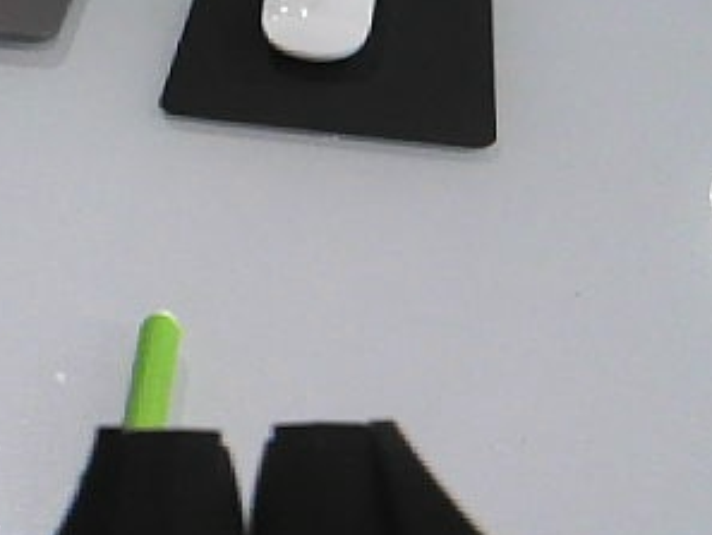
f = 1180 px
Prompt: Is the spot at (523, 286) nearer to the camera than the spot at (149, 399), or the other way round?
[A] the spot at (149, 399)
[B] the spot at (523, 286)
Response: A

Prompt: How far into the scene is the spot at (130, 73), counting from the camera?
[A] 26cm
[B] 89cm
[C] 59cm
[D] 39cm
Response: C

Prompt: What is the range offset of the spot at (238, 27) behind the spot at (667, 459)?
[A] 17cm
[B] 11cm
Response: A

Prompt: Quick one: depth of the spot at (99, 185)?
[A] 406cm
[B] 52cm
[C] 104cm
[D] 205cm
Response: B

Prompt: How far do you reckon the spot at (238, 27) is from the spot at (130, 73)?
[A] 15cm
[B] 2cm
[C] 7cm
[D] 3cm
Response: C

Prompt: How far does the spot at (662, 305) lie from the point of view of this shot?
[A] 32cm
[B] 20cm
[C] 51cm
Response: C

